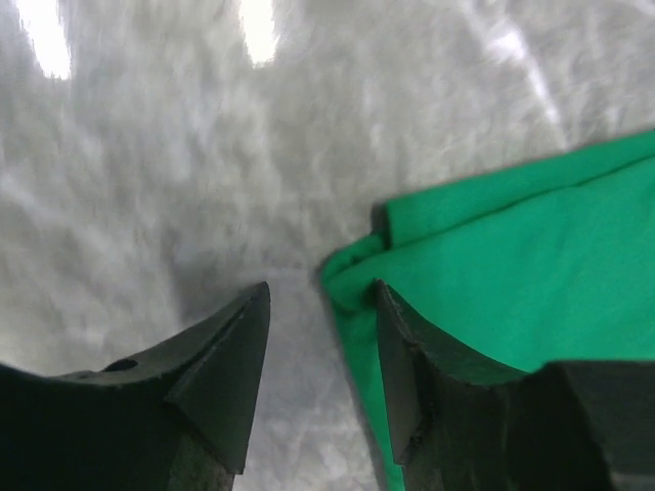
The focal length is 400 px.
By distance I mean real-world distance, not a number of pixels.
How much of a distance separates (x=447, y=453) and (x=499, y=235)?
4.25 inches

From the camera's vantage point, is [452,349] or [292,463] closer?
[452,349]

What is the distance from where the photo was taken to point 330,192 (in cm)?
14.7

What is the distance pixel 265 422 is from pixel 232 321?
89mm

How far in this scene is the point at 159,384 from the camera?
0.06 meters

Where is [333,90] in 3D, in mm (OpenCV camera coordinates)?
(-1, -51, 134)

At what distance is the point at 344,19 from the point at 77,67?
0.08 metres

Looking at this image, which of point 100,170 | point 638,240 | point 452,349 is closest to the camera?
point 452,349

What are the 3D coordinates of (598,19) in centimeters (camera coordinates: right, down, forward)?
(10.4, -8.9, 15.7)

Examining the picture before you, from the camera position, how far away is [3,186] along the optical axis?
11.4 centimetres

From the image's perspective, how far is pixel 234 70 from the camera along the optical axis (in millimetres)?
123

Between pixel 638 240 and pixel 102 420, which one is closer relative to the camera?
pixel 102 420

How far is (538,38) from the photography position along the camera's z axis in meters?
0.15

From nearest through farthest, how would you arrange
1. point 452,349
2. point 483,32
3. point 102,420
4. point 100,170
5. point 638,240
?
1. point 102,420
2. point 452,349
3. point 100,170
4. point 483,32
5. point 638,240

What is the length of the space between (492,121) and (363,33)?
0.206 feet

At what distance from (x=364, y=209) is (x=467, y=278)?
0.05m

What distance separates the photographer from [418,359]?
81mm

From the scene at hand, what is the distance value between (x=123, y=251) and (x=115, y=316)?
24mm

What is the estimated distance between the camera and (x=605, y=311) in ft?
0.60

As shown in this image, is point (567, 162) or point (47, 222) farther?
point (567, 162)

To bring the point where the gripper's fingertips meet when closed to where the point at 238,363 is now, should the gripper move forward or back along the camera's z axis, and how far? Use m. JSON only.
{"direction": "back", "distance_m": 0.044}

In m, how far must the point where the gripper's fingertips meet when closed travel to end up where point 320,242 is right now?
0.02

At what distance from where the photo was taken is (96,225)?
0.12m

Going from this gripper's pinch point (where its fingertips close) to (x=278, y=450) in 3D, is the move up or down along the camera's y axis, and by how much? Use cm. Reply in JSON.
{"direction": "down", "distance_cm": 7.6}

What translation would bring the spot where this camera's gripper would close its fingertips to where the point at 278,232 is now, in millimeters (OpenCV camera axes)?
(-15, -22, -3)

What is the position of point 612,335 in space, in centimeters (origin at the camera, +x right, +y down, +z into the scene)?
(13.3, 4.4, 19.1)

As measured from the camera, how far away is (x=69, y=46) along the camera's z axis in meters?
0.11
